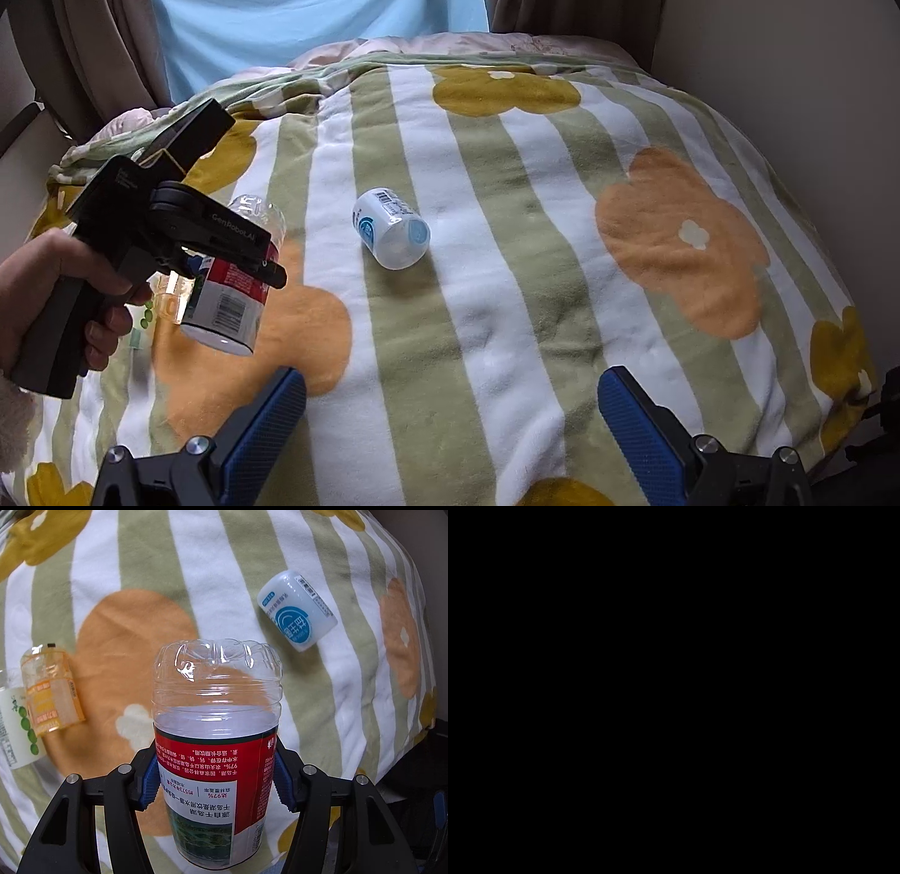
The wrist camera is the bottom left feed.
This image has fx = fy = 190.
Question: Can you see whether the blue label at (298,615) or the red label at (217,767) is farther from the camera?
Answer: the blue label

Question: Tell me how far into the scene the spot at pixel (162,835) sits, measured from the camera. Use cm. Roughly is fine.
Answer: 18 cm

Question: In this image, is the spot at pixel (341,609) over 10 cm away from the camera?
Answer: yes

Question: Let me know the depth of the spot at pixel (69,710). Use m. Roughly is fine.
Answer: 0.14 m

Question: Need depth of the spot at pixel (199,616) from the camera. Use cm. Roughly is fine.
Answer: 18 cm

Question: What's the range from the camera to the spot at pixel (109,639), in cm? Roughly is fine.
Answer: 16 cm

